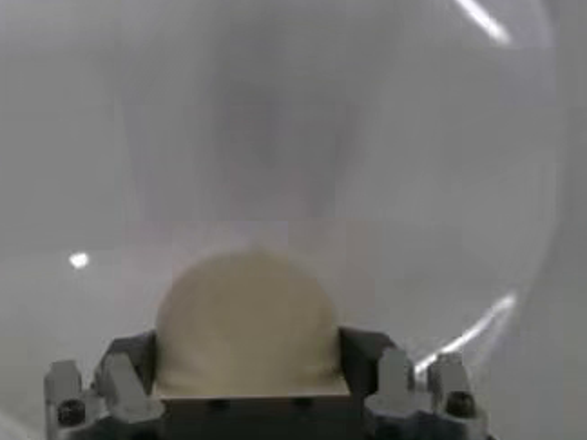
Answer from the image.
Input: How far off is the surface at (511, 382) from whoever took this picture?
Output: About 224 millimetres from the camera.
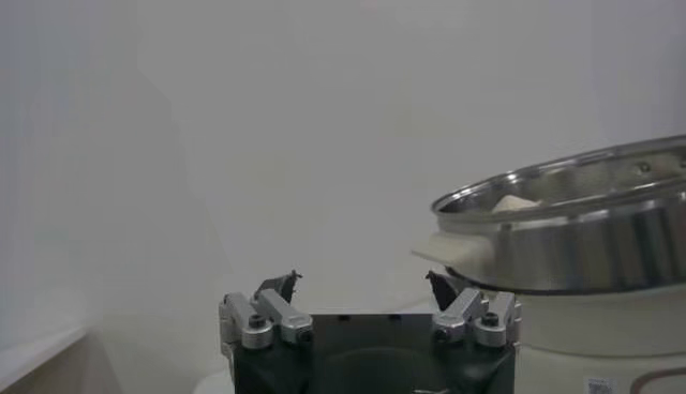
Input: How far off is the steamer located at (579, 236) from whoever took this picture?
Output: About 259 millimetres from the camera.
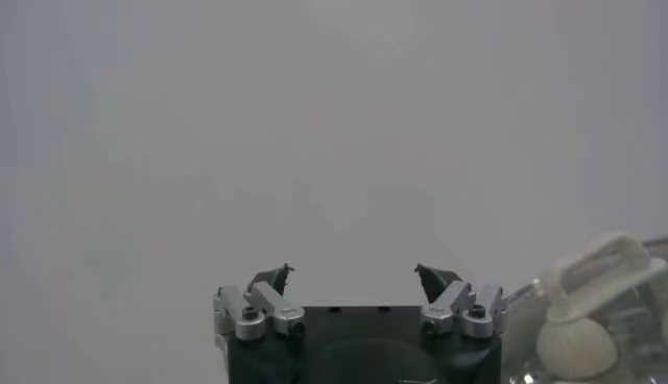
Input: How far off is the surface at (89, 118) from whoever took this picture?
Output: About 474 millimetres from the camera.
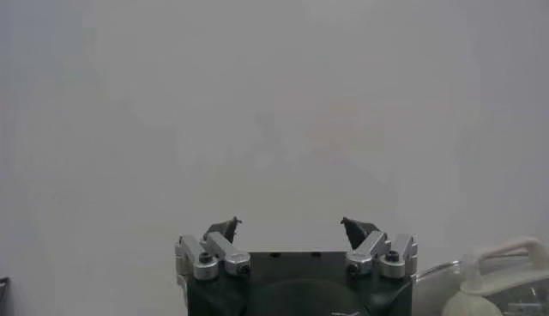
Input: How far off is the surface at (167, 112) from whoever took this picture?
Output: About 439 millimetres from the camera.
